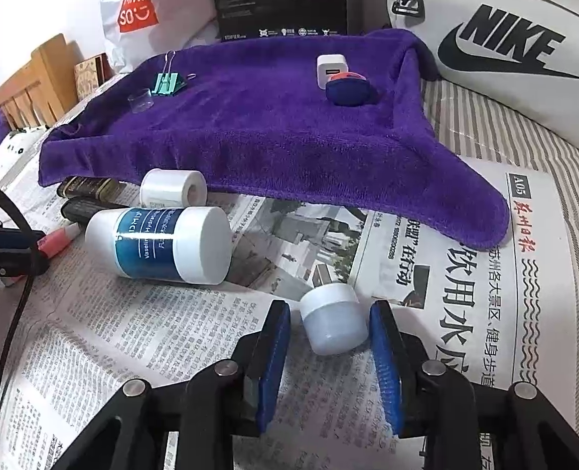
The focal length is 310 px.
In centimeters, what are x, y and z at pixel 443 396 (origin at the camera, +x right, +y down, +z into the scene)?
(3.7, 4.1, 6.2)

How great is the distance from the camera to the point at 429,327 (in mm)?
114

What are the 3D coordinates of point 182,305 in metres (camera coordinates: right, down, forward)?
(-0.052, 0.034, 0.140)

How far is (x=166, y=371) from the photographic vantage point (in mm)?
117

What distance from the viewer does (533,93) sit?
0.598ft

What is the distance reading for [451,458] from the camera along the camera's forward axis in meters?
0.04

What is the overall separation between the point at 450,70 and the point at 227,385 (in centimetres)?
31.0

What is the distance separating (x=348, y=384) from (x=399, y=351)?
0.104ft

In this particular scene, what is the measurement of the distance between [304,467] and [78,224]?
0.683 ft

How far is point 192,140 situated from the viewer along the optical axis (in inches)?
6.62

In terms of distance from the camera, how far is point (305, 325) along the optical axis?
11.3 centimetres

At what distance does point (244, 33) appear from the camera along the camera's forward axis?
403 millimetres

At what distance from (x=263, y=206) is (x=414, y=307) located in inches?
3.89

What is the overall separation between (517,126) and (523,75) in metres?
0.05

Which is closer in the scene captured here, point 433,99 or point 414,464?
point 414,464

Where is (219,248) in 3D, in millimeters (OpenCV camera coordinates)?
(-32, 6, 137)

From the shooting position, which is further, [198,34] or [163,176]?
[198,34]

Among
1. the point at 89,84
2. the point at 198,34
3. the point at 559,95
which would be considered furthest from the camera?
the point at 89,84

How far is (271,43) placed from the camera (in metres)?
0.30

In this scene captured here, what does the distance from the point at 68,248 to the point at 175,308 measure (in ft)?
0.38

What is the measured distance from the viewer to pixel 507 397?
0.06 metres

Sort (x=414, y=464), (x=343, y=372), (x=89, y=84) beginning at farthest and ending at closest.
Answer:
1. (x=89, y=84)
2. (x=343, y=372)
3. (x=414, y=464)

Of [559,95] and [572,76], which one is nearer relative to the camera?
[572,76]
